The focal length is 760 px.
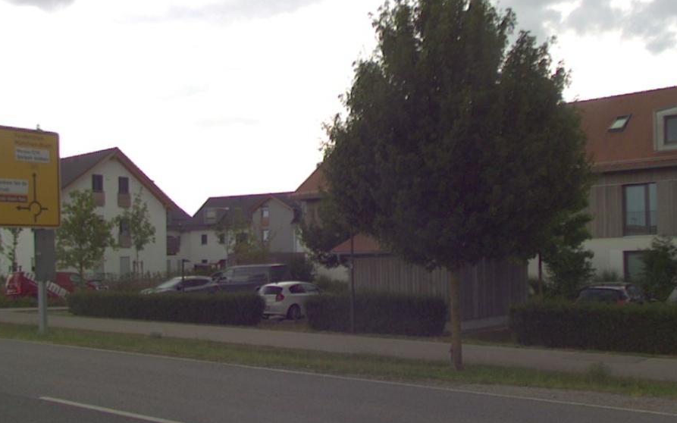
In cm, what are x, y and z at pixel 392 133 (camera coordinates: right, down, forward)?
(91, -131, 1326)

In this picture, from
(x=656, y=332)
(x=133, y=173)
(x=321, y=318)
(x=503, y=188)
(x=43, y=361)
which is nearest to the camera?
(x=43, y=361)

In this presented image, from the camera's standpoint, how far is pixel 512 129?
1288 cm

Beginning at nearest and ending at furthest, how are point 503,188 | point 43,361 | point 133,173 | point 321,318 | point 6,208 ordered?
point 43,361 < point 503,188 < point 6,208 < point 321,318 < point 133,173

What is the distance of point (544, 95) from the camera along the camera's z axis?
13252 mm

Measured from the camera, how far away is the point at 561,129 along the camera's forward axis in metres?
13.5

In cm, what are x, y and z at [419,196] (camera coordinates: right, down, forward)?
(134, -23, 1290)

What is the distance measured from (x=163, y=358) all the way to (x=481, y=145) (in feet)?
22.2

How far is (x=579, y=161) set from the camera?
13588mm

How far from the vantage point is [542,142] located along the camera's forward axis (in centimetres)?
1283

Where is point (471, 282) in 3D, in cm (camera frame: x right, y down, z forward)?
(409, 216, 2367)

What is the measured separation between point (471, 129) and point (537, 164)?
4.05ft

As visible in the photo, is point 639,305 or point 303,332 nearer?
point 639,305

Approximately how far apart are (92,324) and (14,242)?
2765cm

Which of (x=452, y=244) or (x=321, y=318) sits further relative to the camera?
(x=321, y=318)

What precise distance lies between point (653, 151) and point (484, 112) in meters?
23.2

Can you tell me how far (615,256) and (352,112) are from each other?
23.2m

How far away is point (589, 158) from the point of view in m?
13.5

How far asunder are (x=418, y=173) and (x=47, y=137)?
13598mm

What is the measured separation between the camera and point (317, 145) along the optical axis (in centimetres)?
1469

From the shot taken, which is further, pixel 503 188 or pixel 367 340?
pixel 367 340

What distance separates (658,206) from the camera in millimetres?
33131

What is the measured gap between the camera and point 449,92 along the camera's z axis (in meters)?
12.6
